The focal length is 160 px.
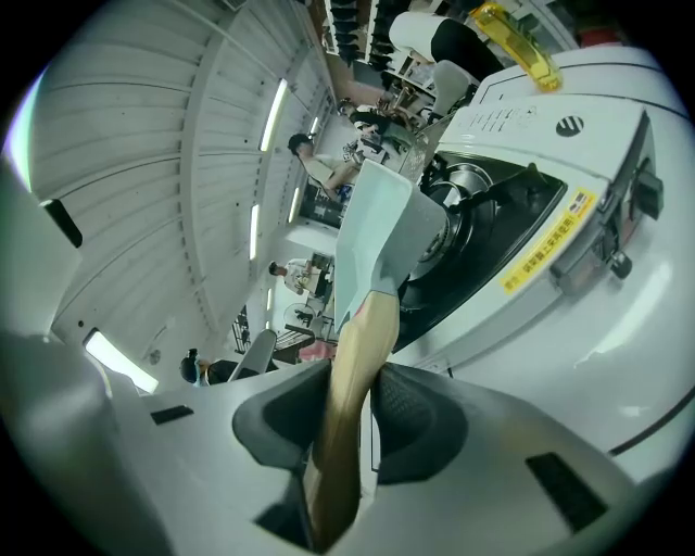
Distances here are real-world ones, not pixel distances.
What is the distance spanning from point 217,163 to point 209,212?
0.777 metres

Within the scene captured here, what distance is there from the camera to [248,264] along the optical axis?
4235 millimetres

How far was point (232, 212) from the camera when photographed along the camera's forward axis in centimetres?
270.2

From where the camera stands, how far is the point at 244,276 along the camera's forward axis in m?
4.236

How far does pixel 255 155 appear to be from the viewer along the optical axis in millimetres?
2589

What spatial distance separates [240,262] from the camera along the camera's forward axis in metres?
3.737

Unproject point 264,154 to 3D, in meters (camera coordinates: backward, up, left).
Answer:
(-2.790, 2.673, 1.856)

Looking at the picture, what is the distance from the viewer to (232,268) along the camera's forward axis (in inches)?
135.52

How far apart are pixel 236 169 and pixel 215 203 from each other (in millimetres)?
740

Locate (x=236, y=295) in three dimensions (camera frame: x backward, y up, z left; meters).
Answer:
(-3.976, -0.474, 3.155)

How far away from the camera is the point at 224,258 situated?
9.659 ft

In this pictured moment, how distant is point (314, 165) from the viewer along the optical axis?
1.423 m

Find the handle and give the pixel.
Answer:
[353,370]

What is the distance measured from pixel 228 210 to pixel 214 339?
2.836 m
